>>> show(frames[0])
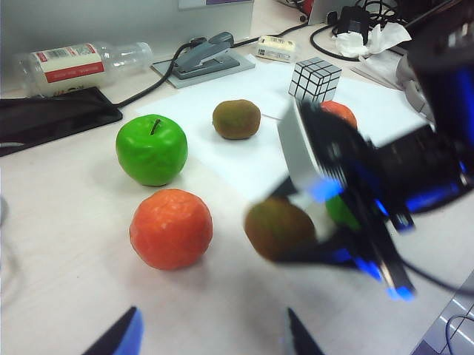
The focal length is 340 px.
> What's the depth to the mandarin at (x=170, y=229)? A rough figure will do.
0.29 meters
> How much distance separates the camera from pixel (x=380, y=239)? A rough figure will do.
0.24 meters
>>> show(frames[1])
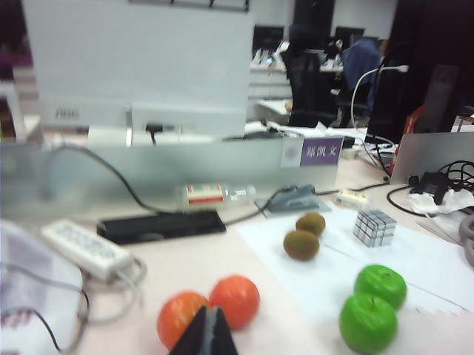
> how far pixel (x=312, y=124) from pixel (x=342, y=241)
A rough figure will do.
1.54 meters
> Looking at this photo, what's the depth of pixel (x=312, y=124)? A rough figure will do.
2.18 meters
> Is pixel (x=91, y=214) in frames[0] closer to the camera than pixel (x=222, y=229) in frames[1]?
yep
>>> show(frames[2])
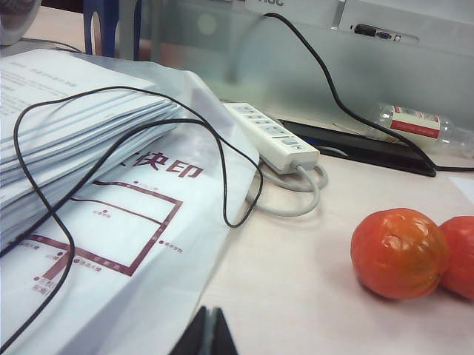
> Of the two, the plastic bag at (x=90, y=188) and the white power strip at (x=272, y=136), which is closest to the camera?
the plastic bag
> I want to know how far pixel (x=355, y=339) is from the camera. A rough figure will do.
0.26 meters
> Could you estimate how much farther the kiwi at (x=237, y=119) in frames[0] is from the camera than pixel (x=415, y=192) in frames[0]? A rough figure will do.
0.23 meters
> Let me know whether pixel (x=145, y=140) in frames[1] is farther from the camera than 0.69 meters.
yep
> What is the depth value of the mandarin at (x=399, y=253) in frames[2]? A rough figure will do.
0.27 meters
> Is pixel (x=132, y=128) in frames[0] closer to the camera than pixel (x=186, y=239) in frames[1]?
yep
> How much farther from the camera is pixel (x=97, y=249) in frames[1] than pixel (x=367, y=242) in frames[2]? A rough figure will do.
0.30 meters
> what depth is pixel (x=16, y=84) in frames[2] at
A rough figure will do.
0.37 meters
